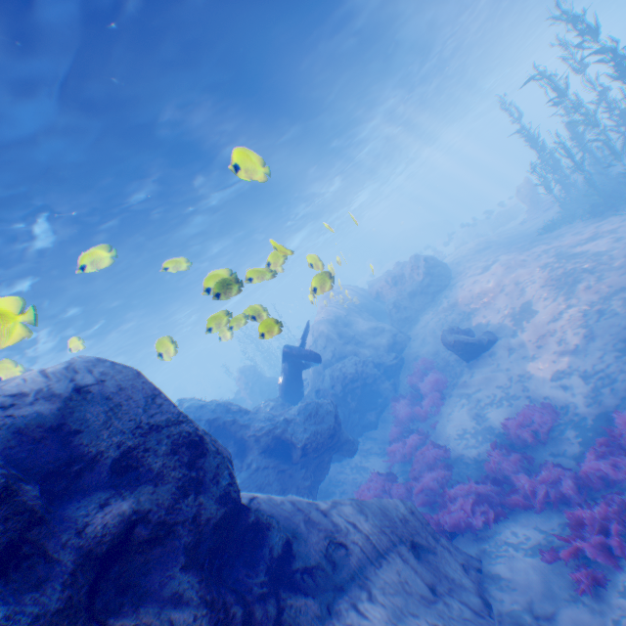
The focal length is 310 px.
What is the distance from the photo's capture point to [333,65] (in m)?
13.7

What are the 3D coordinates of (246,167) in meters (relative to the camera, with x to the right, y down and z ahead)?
(-0.94, -2.08, 4.48)

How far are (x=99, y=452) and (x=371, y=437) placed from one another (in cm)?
1306

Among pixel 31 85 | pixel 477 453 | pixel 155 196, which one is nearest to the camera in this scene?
pixel 31 85

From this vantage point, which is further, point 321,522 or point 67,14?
point 67,14

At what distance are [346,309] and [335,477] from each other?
1135 centimetres

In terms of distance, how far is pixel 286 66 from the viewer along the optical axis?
39.1 ft

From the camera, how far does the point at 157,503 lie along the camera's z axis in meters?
3.95

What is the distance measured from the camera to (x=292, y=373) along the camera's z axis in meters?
15.1

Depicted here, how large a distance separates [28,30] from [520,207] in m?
37.4

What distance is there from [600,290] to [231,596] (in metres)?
12.8

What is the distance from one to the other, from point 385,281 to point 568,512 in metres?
17.5

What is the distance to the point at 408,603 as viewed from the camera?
16.9ft

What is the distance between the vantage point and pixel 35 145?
27.6 feet

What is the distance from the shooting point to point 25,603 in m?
2.65

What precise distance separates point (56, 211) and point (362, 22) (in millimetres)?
13696

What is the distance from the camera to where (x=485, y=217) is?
1275 inches

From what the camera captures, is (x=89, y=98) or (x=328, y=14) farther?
(x=328, y=14)

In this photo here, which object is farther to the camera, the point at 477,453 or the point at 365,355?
the point at 365,355

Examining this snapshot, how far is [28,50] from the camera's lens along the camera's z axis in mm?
6641

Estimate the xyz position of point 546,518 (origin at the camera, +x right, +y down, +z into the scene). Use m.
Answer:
(5.28, 4.66, 7.08)

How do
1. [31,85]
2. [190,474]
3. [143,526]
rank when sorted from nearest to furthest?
[143,526], [190,474], [31,85]

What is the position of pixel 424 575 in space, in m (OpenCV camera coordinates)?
(2.00, 4.69, 5.59)
